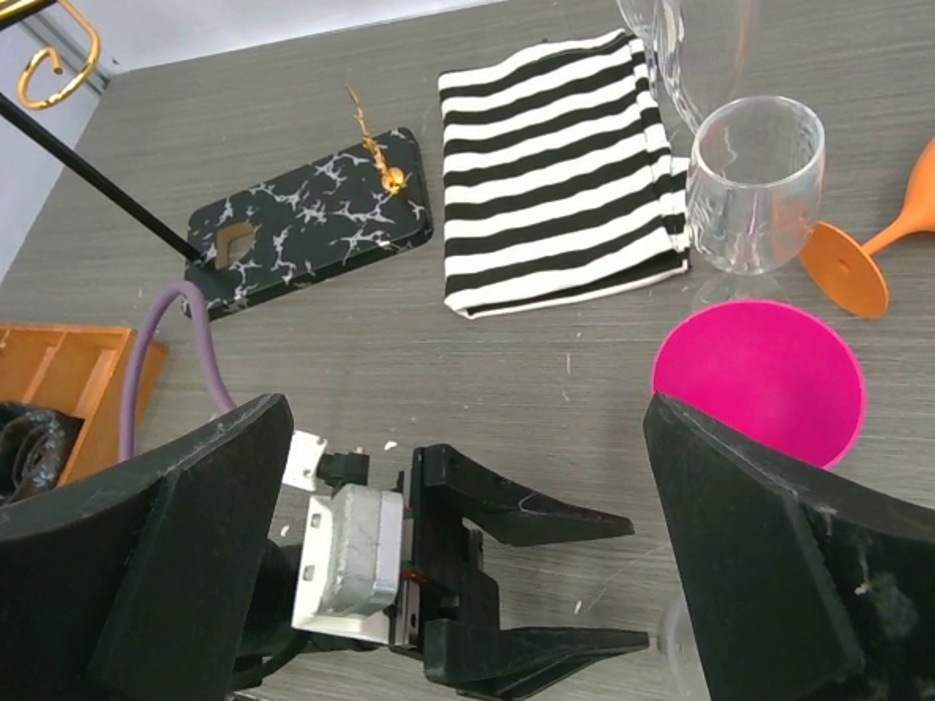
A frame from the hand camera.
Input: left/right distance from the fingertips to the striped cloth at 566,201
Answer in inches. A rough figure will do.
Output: 3 in to the right
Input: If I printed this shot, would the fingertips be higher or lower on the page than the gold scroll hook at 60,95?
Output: lower
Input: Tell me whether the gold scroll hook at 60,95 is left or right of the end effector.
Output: left
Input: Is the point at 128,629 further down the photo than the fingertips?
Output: yes
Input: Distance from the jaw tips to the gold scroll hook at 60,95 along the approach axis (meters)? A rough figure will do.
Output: 0.23 m
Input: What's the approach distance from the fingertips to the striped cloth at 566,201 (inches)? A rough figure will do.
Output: 14 in
